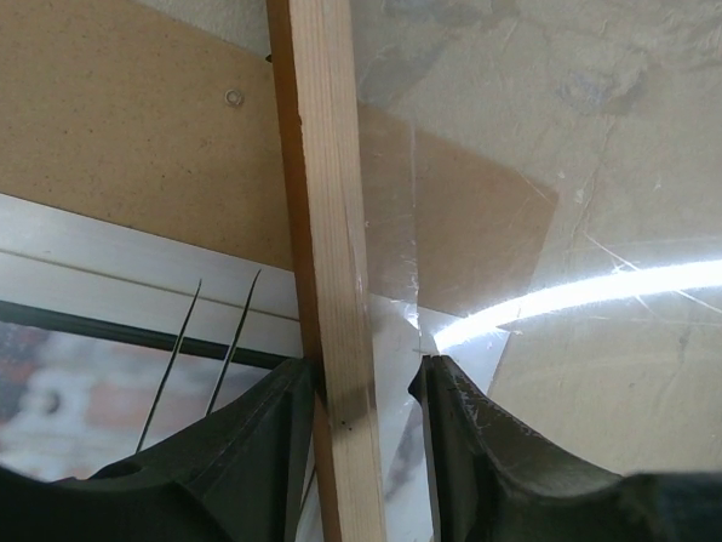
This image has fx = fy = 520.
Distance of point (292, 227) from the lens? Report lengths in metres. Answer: 0.15 m
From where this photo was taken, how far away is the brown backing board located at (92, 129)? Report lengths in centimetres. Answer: 13 cm
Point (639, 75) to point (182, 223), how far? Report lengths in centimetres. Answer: 17 cm
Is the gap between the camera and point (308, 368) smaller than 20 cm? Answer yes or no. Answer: yes
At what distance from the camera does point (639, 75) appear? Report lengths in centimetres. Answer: 19 cm
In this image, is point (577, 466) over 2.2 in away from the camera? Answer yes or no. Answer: yes
